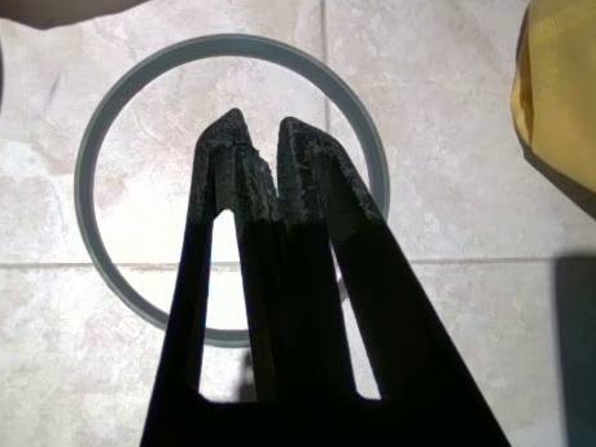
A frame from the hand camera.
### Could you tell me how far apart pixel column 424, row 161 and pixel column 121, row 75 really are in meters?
0.243

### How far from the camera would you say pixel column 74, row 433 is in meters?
0.619

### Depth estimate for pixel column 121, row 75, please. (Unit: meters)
0.635

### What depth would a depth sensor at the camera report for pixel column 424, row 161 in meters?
0.649

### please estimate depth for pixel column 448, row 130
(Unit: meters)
0.655

